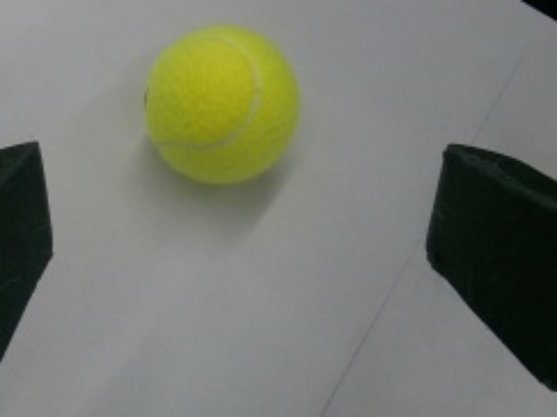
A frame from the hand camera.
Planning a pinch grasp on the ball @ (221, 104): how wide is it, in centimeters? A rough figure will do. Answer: 6 cm
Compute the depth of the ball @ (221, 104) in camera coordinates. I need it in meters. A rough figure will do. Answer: 0.19 m
